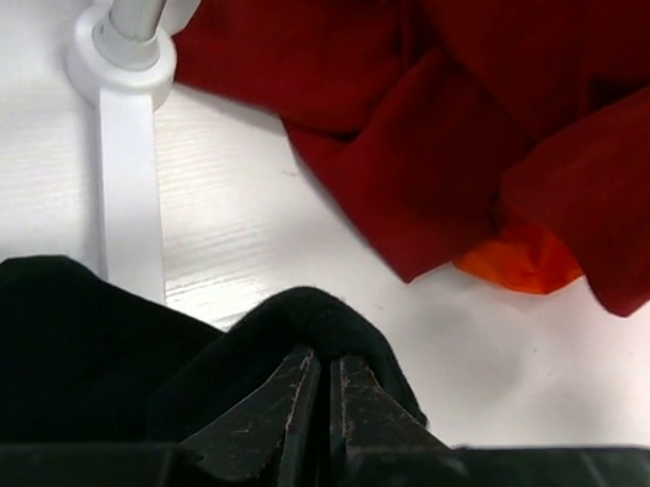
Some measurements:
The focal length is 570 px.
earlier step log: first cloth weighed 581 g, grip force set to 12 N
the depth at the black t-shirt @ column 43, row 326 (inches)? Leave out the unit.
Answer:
9.2
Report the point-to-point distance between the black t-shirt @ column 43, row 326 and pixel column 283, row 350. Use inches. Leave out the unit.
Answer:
5.3
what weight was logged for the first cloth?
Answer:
581 g
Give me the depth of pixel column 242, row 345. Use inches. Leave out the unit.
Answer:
6.1
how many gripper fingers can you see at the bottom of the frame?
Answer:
Two gripper fingers are visible.
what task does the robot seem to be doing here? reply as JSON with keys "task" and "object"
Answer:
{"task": "picking up or moving fabric", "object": "dark cloth"}
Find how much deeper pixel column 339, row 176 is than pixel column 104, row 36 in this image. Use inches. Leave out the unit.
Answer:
2.4
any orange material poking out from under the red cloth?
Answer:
Yes, a bit of orange.
